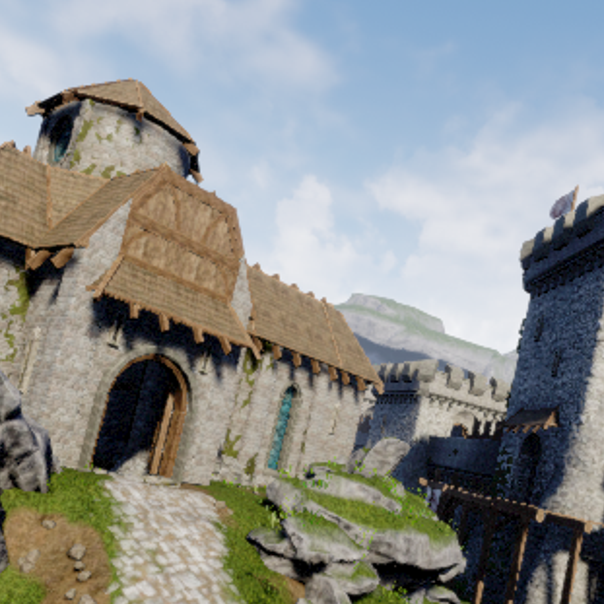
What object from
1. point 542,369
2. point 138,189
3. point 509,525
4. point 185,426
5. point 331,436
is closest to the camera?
point 138,189

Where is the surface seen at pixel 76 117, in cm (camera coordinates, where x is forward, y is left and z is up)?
(2208, 788, 626)

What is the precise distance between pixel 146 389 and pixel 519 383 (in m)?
26.6

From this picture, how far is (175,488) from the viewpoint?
18.5m

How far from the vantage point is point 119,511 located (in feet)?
46.8

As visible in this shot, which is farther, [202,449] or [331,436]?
[331,436]

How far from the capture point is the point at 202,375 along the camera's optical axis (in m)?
19.9

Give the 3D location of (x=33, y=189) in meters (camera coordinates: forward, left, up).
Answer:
(19.61, 8.47, 3.45)

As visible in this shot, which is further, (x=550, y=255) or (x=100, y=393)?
(x=550, y=255)

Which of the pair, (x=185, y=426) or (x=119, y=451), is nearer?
(x=185, y=426)

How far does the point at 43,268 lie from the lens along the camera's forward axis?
1869 cm

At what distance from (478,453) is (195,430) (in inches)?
1327

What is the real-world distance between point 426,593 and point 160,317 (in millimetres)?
14437

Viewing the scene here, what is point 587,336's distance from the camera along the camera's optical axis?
33569 mm

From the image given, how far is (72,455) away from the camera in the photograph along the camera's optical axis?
53.9ft

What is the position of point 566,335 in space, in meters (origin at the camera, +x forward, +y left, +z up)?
(36.02, -14.66, -2.08)

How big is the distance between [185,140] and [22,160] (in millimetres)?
5850

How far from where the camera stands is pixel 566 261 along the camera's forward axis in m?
37.8

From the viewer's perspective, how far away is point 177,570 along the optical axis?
12720 millimetres

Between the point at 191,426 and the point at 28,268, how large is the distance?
267 inches

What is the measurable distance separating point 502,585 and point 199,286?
24.8 metres

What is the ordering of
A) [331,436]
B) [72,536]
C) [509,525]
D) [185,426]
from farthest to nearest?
[509,525], [331,436], [185,426], [72,536]

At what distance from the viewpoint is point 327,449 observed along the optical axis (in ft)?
96.7
